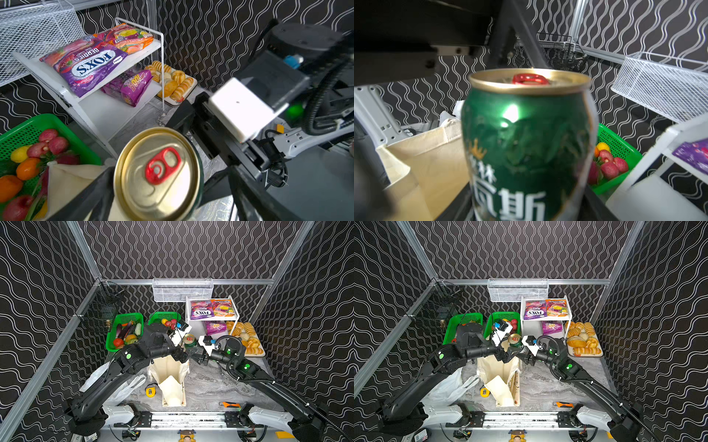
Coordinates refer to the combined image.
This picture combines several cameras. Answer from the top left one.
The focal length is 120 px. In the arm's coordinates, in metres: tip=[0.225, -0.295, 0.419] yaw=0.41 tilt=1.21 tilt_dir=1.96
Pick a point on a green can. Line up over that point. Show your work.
Green can: pixel (159, 172)
Spot straight below the gripper: (172, 174)
Error right in the image: about -0.009 m
Error up in the image: about -0.004 m
Image right, in the arm's axes = (cos(yaw), sin(yaw)) = (cos(0.41), sin(0.41)) = (0.917, 0.399)
Image up, in the arm's axes = (-sin(yaw), cos(yaw)) = (-0.399, 0.917)
Move = error right * image right + error up * image up = -0.009 * (0.917, 0.399) + (-0.004) * (-0.399, 0.917) = (-0.007, -0.007) m
Goal = tip + move = (0.225, -0.295) + (-0.007, -0.007) = (0.218, -0.302) m
Distance to move = sqrt((-0.007)^2 + (-0.007)^2) = 0.010 m
Lined up before the move (within 0.02 m)? 0.010 < 0.02, so yes
